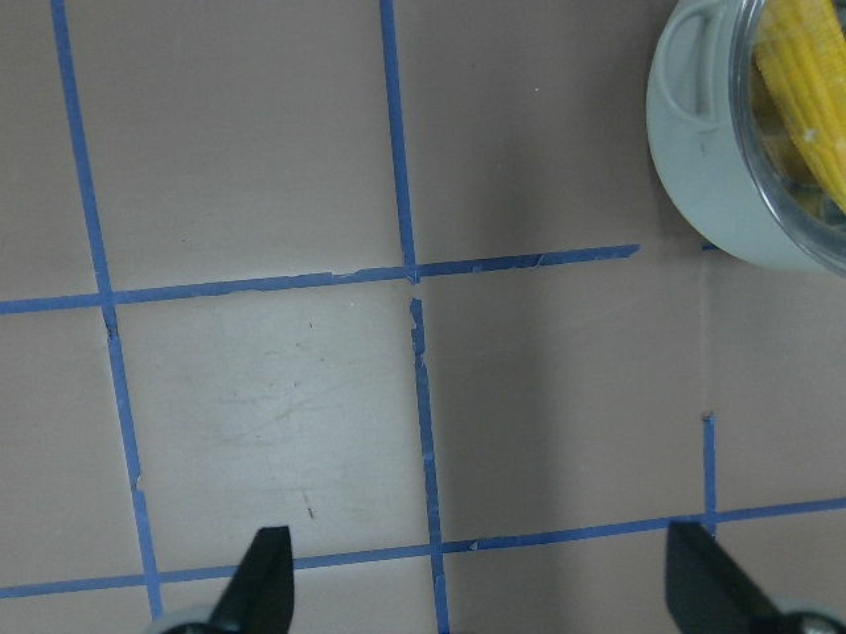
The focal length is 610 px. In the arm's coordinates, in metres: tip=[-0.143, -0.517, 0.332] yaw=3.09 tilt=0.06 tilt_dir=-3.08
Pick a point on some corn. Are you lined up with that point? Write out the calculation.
Corn: at (800, 46)
Going straight down, the gripper lands at: (420, 346)
Error right in the picture ~ 0.240 m
Error up in the picture ~ 0.199 m
Picture right, in the arm's axes = (cos(yaw), sin(yaw)) = (cos(3.09), sin(3.09)) = (-0.999, 0.052)
Picture up, in the arm's axes = (-sin(yaw), cos(yaw)) = (-0.052, -0.999)
Move = error right * picture right + error up * picture up = 0.240 * (-0.999, 0.052) + 0.199 * (-0.052, -0.999) = (-0.250, -0.186) m
Target = tip + move = (-0.143, -0.517) + (-0.250, -0.186) = (-0.393, -0.703) m
Length of the move = sqrt((-0.250)**2 + (-0.186)**2) = 0.312 m
Lined up (within 0.02 m)? 0.312 >= 0.02, so no
